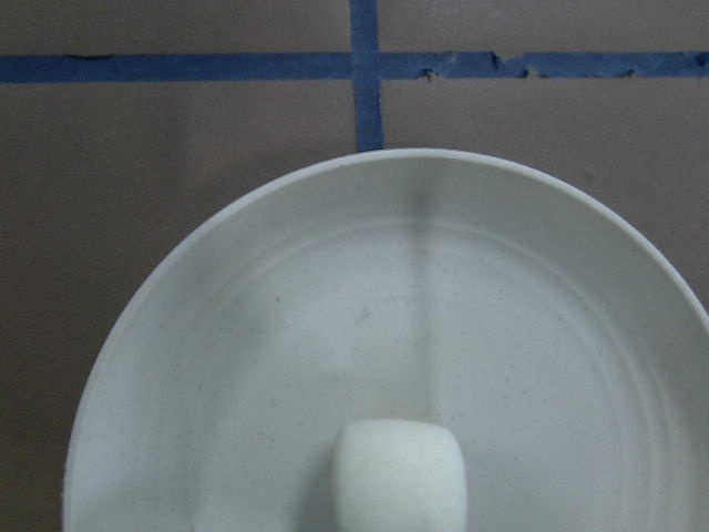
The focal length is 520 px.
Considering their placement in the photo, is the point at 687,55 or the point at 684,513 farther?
the point at 687,55

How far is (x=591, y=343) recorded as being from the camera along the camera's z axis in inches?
6.85

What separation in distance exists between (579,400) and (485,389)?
0.03 metres

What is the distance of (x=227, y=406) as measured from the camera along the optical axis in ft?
0.55

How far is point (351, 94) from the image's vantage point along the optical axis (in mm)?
183

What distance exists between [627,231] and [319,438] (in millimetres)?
118

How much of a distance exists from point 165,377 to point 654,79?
0.20 meters

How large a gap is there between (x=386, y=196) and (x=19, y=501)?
0.502ft

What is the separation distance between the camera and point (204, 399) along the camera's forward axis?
166mm

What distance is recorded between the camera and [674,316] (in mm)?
162

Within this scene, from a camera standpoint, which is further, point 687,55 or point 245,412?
point 687,55

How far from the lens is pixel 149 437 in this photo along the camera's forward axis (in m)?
0.16

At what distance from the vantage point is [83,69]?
176 millimetres

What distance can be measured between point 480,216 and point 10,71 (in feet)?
0.54

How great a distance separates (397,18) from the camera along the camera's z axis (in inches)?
7.32

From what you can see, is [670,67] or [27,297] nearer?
[27,297]

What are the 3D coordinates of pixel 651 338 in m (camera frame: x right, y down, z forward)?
(0.097, 0.023, 0.167)

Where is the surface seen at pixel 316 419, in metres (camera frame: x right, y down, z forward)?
(-0.013, 0.050, 0.170)

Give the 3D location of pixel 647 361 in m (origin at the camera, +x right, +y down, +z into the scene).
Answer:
(0.097, 0.031, 0.170)

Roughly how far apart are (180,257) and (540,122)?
133 millimetres

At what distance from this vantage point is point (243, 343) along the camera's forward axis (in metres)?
0.17
